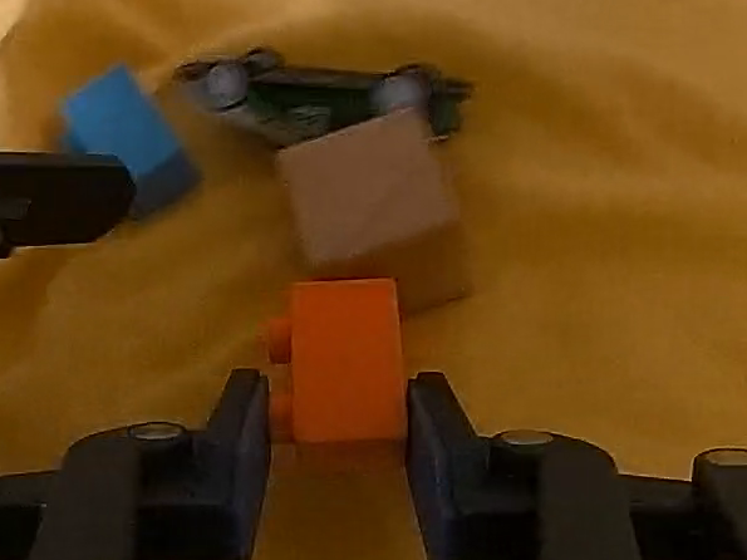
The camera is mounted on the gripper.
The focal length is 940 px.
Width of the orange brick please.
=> 1.7 cm
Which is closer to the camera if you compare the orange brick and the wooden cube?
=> the orange brick
